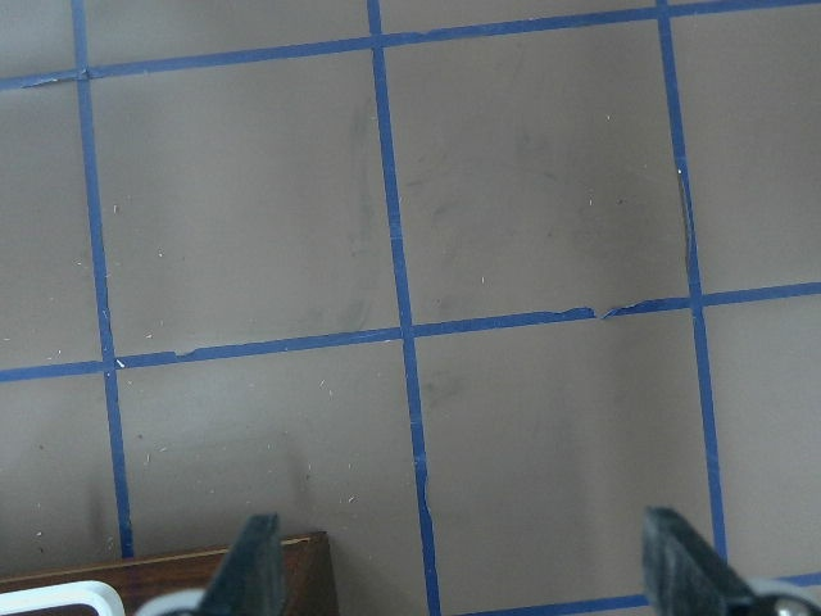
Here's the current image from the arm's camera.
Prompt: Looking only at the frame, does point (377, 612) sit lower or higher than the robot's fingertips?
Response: lower

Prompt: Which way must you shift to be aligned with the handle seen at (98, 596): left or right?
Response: left

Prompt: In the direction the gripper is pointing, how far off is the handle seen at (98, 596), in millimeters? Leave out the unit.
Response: 176

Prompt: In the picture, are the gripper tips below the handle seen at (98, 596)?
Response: no

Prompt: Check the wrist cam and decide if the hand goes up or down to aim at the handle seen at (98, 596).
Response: down

